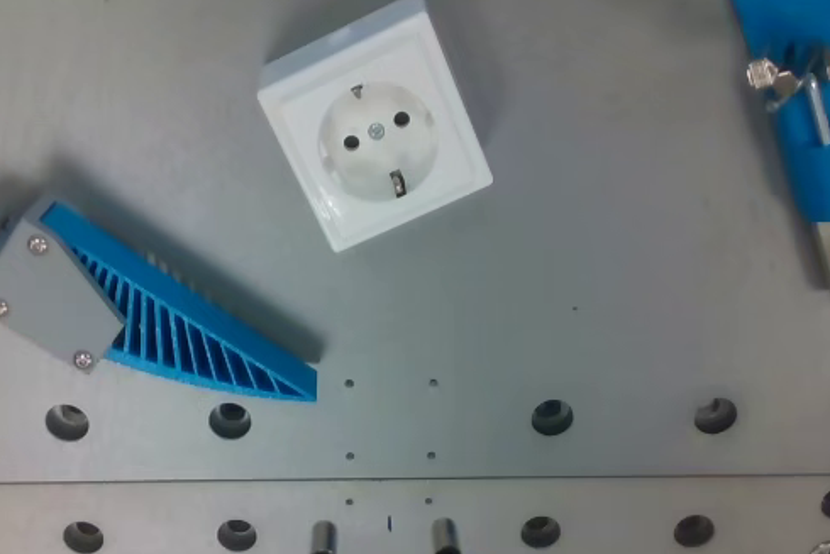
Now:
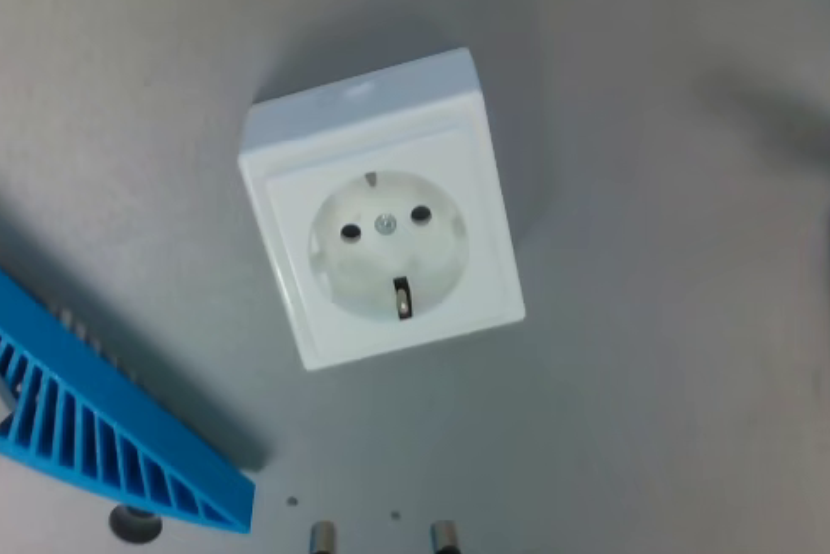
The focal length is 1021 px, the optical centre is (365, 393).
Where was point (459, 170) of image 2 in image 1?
[419, 73]
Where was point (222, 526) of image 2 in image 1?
[296, 398]
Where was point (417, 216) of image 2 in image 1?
[399, 121]
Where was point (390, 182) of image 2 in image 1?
[372, 94]
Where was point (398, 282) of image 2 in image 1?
[393, 173]
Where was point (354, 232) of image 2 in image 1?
[354, 142]
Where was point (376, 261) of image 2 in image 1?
[374, 161]
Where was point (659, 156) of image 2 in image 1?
[584, 46]
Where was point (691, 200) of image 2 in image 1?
[618, 77]
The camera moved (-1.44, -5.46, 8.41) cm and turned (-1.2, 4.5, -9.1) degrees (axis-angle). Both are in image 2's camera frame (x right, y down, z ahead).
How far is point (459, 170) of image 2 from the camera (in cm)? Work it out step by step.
In image 1: (419, 73)
Lens distortion: small
Without the rotation = (419, 73) rotated by (1.2, -4.5, 9.1) degrees = (391, 57)
Disparity in y = 57 − 170 = -113 px
Pixels from centre = 57 − 393 = -336 px
Depth = (focal length × move down − pixels from centre × move ahead) / disparity = (1021 × (-5.46) − (-336) × 8.41) / (-113) = (-5574.66 − (-2825.76)) / (-113) = -2748.9 / (-113) = 24.3 cm
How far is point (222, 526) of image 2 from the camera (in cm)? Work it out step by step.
In image 1: (296, 398)
Lens distortion: small
Without the rotation = (296, 398) rotated by (1.2, -4.5, 9.1) degrees = (217, 359)
Disparity in y = 359 − 526 = -167 px
Pixels from centre = 359 − 393 = -34 px
Depth = (focal length × move down − pixels from centre × move ahead) / disparity = (1021 × (-5.46) − (-34) × 8.41) / (-167) = (-5574.66 − (-285.94)) / (-167) = -5288.72 / (-167) = 31.7 cm
